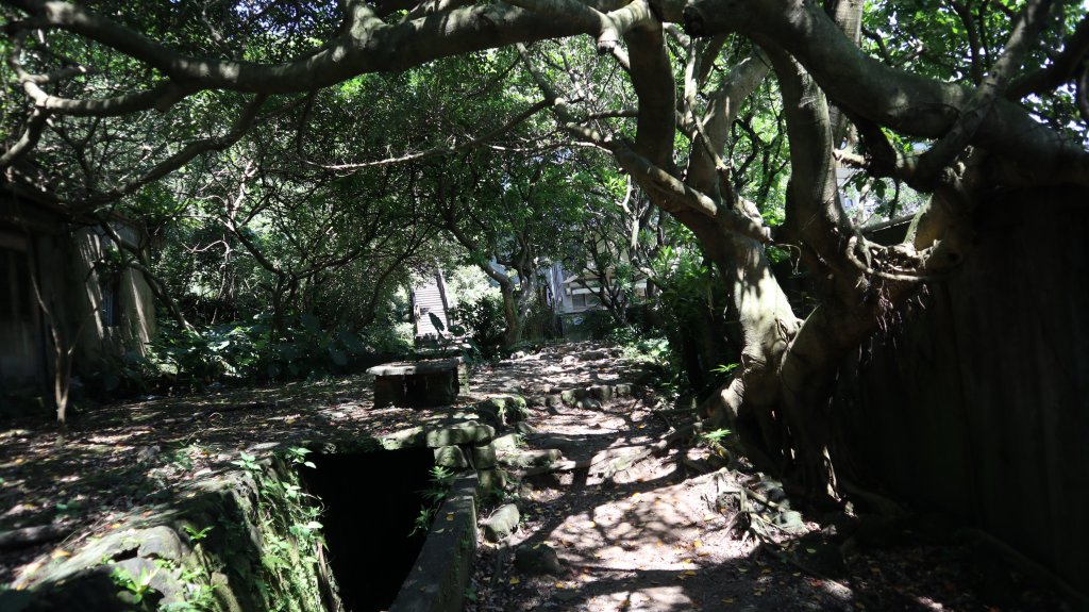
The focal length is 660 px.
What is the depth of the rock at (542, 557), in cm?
489.5
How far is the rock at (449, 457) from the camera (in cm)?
617.6
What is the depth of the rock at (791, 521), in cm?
530.5
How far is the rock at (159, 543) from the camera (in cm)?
325.8
